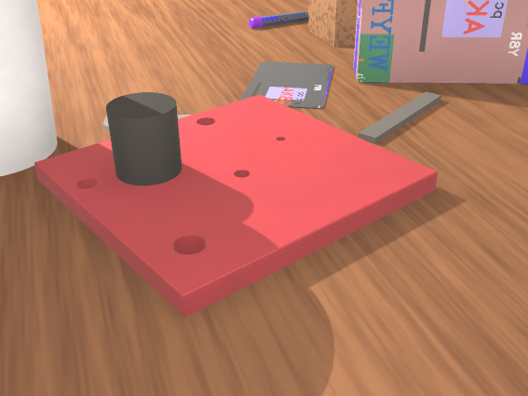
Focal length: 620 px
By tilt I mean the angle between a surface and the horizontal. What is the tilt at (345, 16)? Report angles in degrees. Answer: Approx. 90 deg
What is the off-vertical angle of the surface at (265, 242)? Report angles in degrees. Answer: Approx. 90 deg
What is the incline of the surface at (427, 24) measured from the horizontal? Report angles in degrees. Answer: Approx. 90 deg
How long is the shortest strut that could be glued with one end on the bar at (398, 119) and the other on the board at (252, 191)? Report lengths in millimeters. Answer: Approx. 15 millimeters
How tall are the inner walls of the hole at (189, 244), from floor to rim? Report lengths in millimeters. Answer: Approx. 8 millimeters
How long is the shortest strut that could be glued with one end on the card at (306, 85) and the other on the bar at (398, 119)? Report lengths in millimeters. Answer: Approx. 41 millimeters
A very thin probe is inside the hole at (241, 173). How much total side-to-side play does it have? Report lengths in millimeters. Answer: Approx. 8 millimeters
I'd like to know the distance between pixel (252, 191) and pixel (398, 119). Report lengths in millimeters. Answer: Approx. 126 millimeters
